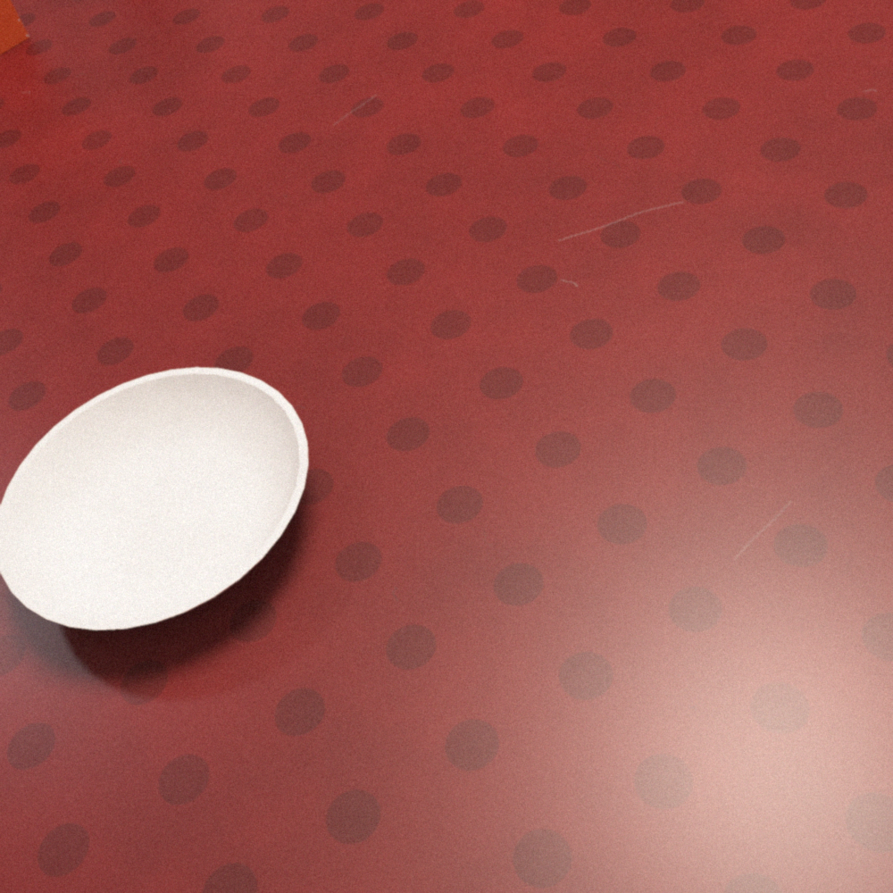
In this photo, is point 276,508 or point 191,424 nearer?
point 276,508

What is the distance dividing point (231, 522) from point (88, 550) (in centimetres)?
5.3

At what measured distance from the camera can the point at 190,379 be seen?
1.457ft

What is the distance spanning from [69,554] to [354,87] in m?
0.289

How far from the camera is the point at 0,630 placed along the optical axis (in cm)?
41.0

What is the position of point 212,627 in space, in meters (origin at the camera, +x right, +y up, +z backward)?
(-0.079, -0.061, -0.393)

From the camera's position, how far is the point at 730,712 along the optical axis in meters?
0.338

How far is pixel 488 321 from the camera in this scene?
1.509 ft

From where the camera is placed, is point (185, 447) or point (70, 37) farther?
point (70, 37)

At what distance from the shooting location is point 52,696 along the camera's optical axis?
38.8 cm

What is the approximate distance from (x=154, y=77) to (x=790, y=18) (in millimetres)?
329

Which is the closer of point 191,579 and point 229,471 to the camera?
point 191,579

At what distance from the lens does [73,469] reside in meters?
0.438

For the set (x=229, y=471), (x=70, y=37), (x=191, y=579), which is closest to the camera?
(x=191, y=579)

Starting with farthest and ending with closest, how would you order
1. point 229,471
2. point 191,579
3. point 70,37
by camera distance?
1. point 70,37
2. point 229,471
3. point 191,579

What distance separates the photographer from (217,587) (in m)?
0.376

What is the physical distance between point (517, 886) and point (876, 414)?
0.644 ft

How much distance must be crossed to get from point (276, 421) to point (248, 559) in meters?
0.058

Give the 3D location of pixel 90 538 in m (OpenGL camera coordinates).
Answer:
(-0.129, -0.033, -0.423)

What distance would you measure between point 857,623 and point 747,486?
6.0 centimetres

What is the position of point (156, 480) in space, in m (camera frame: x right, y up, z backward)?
(-0.108, -0.013, -0.435)

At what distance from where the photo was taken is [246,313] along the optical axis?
492 mm

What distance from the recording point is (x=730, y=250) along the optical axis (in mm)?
459
